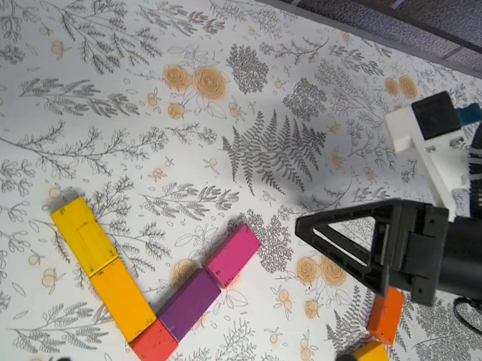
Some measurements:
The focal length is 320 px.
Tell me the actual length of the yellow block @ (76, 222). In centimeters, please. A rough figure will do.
6 cm

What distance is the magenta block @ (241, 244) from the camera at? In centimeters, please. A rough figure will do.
33 cm

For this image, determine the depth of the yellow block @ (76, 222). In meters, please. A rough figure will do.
0.27 m

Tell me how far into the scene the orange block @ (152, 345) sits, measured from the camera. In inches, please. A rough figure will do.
11 in

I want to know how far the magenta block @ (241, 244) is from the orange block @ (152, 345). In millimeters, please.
122 mm

